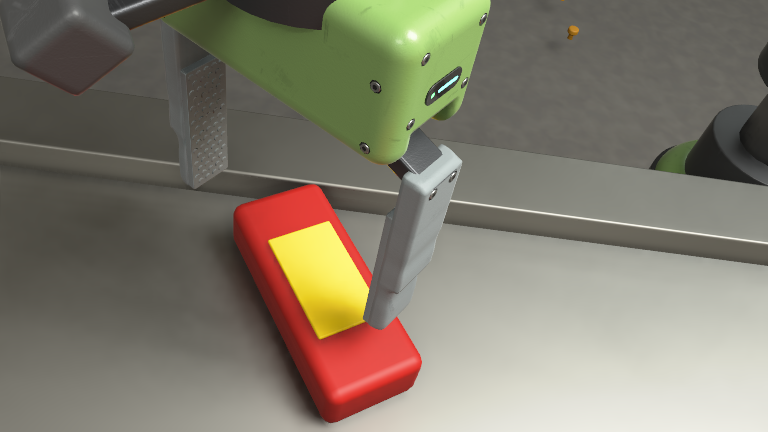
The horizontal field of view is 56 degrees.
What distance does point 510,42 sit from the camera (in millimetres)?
1805

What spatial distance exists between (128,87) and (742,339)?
4.439 ft

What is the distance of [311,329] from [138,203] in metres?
0.13

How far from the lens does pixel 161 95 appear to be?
1495mm

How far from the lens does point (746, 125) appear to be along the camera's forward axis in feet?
2.17

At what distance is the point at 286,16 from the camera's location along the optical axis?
0.20m

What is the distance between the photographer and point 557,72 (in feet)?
5.78

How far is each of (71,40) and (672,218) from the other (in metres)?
0.35

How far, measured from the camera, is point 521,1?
1.93 m

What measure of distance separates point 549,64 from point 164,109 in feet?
4.90

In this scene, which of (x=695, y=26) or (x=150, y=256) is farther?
(x=695, y=26)

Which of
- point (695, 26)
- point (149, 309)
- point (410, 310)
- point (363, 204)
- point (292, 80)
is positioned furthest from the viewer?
point (695, 26)

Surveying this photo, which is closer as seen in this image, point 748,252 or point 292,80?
point 292,80

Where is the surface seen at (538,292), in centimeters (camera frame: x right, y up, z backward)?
(8.6, -4.3, -40.3)

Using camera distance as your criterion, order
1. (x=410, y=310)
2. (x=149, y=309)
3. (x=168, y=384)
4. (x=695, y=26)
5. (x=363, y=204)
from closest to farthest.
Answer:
(x=168, y=384) < (x=149, y=309) < (x=410, y=310) < (x=363, y=204) < (x=695, y=26)

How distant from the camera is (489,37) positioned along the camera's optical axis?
1804 mm

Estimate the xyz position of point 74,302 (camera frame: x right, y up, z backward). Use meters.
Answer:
(-0.152, -0.042, -0.354)

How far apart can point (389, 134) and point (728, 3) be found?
86.81 inches

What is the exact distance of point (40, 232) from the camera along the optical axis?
37.5 centimetres

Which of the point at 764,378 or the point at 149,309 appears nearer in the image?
the point at 149,309

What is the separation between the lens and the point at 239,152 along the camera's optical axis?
0.41 metres

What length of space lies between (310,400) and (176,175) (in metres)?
0.15

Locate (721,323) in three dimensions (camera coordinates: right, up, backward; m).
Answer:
(0.192, -0.061, -0.411)
